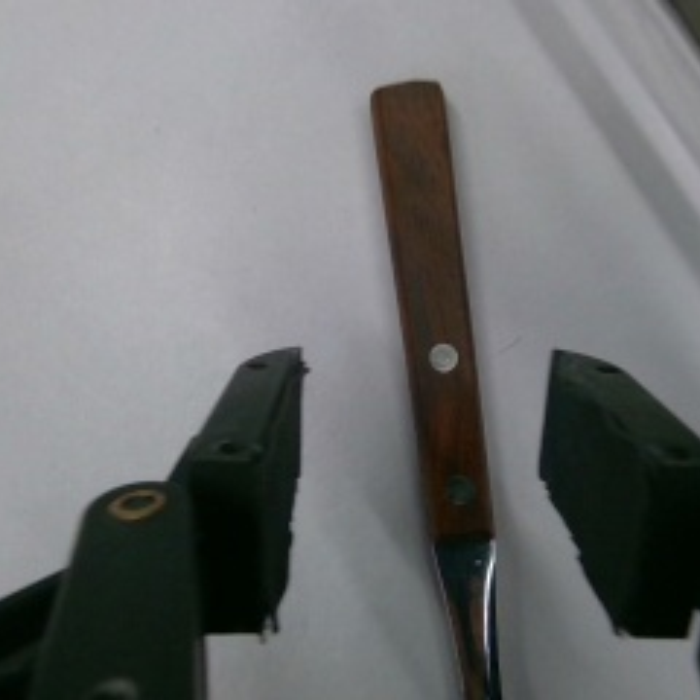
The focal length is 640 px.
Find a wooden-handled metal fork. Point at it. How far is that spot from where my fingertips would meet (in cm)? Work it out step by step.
Where the fingertips would meet: at (411, 387), depth: about 11.2 cm
Wooden-handled metal fork: at (433, 313), depth: about 13.4 cm
Ahead = object depth - fingertip depth = 13.4 - 11.2 = 2.2 cm
Right of the fingertips: about 0.6 cm
Down from the fingertips: about -1.4 cm
Total distance = sqrt(ahead^2 + right^2 + down^2) = sqrt(2.2^2 + 0.6^2 + (-1.4)^2) = 2.7 cm
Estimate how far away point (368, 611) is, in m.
0.132
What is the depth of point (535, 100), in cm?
14.6
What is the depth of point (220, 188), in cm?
14.2
